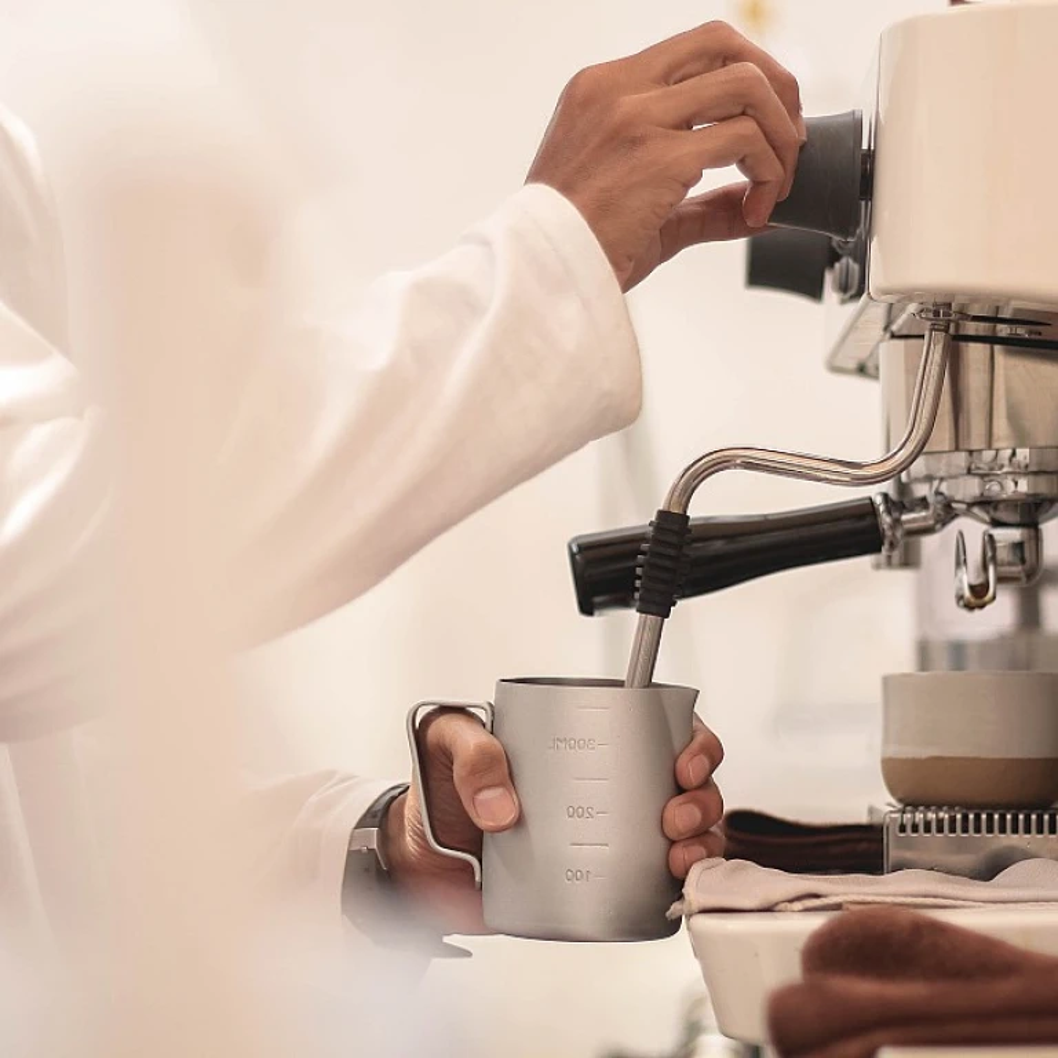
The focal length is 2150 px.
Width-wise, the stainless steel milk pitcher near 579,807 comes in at 8.5 cm.
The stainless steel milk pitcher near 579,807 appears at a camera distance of 75.1 cm.
